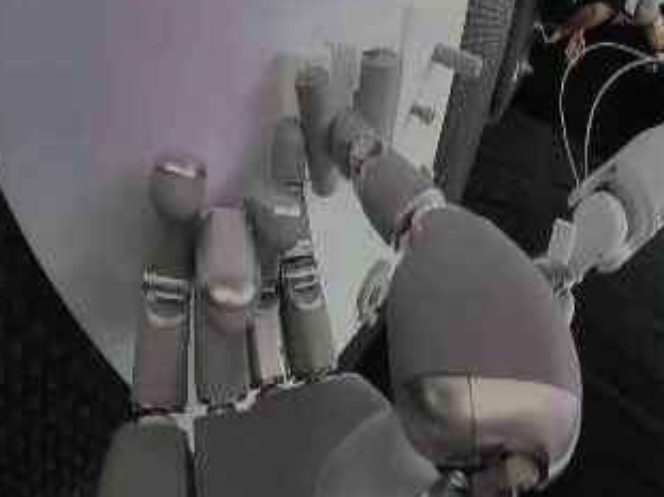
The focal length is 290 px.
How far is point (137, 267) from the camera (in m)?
0.10
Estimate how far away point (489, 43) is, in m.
0.45
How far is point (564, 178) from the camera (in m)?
1.63
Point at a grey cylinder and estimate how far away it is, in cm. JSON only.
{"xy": [376, 101], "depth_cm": 14.5}
